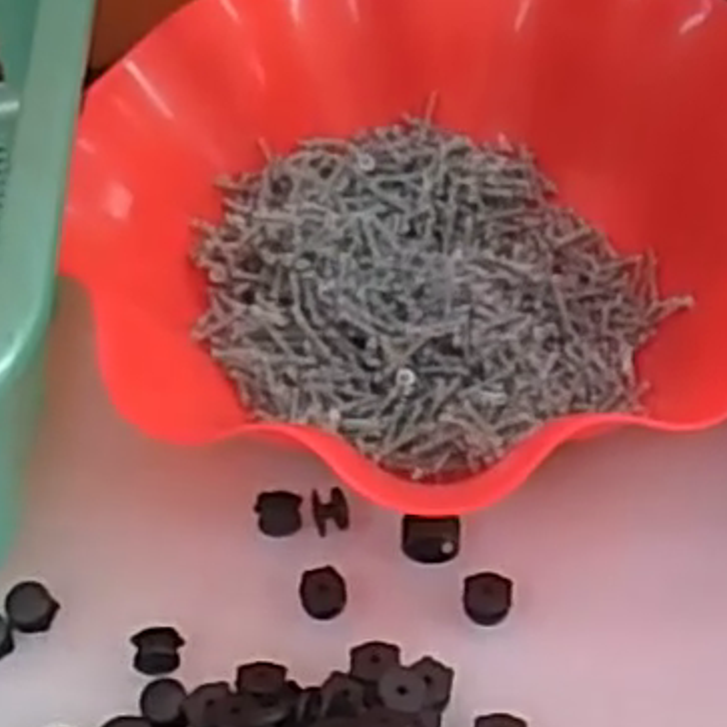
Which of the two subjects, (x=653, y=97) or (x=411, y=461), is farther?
(x=653, y=97)

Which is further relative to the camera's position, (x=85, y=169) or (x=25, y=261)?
(x=85, y=169)

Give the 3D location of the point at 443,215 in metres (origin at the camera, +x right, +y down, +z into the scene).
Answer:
(0.027, -0.049, 0.434)

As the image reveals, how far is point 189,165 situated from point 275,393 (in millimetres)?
99

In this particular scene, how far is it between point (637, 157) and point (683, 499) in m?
0.120

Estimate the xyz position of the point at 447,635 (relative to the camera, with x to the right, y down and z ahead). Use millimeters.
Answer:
(23, 75, 348)

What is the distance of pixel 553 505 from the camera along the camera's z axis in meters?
0.373

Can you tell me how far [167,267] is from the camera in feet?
1.397

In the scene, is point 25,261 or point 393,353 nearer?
point 25,261

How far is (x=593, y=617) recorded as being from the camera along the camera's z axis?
353mm

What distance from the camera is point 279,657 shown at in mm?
346

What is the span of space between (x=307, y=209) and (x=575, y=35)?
0.111m

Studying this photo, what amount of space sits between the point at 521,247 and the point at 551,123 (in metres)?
0.049

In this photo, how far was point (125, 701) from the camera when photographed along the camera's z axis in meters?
0.339

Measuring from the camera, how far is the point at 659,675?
34.2 centimetres

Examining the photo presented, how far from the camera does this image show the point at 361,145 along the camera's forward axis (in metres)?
0.455

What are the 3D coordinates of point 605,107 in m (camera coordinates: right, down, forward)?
(0.081, -0.086, 0.438)

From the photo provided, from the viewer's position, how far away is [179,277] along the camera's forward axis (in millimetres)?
425

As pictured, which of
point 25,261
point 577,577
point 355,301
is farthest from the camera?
point 355,301

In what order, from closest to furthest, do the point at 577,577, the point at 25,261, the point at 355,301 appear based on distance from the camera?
the point at 25,261, the point at 577,577, the point at 355,301

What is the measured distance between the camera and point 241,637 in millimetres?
352

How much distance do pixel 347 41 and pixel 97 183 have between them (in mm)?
102

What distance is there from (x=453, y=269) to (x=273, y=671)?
0.134 meters
